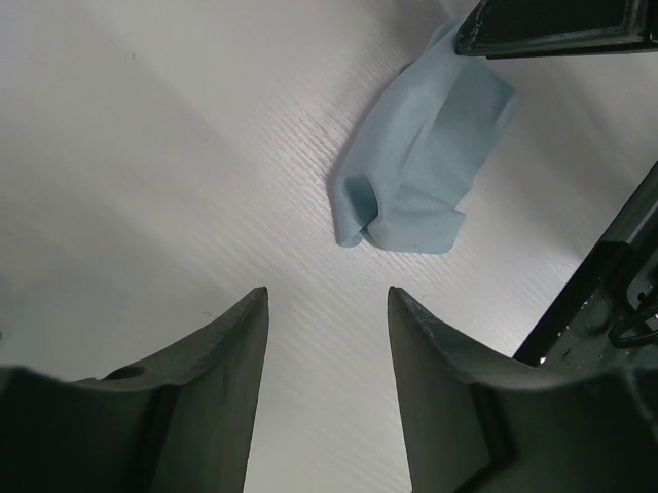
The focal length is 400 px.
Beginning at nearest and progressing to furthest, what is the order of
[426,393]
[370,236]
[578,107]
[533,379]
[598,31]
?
[533,379], [426,393], [598,31], [370,236], [578,107]

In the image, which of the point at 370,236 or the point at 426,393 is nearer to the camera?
the point at 426,393

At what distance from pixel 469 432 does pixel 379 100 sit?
177mm

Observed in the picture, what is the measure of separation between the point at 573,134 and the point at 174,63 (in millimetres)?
233

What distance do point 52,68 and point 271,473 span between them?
219 millimetres

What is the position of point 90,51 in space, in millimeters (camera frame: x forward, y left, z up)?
(171, 103, 84)

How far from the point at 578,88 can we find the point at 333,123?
0.162 meters

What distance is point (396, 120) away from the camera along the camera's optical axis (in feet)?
0.673

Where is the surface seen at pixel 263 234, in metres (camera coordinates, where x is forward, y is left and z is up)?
(0.199, 0.033, 0.006)

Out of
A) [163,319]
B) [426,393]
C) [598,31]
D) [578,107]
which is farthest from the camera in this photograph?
[578,107]

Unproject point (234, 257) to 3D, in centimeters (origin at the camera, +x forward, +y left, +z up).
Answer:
(19.6, 4.7, -0.5)

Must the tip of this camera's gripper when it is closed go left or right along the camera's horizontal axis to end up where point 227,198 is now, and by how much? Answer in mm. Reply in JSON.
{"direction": "left", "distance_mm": 48}

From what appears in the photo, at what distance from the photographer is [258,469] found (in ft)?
0.689

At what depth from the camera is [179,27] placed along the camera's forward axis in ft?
0.588

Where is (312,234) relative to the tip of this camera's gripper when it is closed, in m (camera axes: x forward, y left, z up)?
(0.057, 0.008, 0.024)

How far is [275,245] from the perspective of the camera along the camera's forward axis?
20.1 centimetres

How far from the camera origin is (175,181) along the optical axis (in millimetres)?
185

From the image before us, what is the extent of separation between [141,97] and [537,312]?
0.254 m

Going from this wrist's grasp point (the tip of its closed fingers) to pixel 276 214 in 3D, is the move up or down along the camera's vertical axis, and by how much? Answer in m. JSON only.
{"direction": "up", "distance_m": 0.034}

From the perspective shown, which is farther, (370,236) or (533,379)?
(370,236)

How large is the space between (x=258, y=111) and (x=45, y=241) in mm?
111

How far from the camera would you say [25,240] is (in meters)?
0.171

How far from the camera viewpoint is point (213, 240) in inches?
7.57

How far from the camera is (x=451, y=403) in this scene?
72 millimetres

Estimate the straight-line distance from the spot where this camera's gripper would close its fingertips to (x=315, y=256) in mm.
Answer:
60

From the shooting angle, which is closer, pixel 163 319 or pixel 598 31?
pixel 598 31

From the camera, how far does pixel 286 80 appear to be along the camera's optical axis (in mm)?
195
